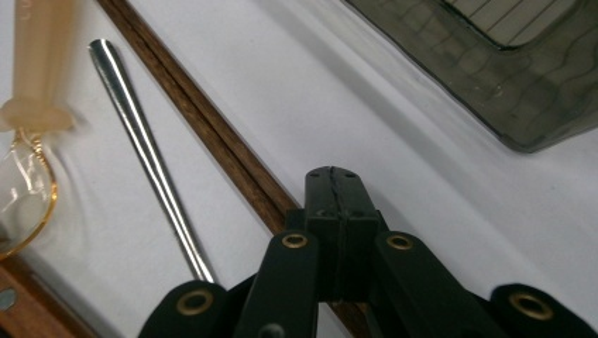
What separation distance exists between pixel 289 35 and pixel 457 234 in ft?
0.354

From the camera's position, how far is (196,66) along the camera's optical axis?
0.428ft

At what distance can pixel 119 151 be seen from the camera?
12.0 centimetres

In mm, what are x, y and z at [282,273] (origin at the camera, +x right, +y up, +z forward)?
(-3, -20, 59)

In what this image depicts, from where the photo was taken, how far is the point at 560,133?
105 mm

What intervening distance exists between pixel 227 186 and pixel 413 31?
3.75 inches

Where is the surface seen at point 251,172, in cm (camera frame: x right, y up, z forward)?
(-1.8, -0.1, 11.7)

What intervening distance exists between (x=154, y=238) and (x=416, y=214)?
3.84 inches

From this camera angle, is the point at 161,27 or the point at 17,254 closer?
the point at 17,254

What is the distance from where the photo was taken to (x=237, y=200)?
0.114m

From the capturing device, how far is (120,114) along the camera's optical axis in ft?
0.407

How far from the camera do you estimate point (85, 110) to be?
125 mm

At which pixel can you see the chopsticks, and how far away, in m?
(205,120), 0.124 m

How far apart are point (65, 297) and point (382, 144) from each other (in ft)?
0.419

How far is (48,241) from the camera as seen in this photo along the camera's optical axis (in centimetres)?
10.9

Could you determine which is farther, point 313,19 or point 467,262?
point 313,19

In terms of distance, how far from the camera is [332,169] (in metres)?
0.113
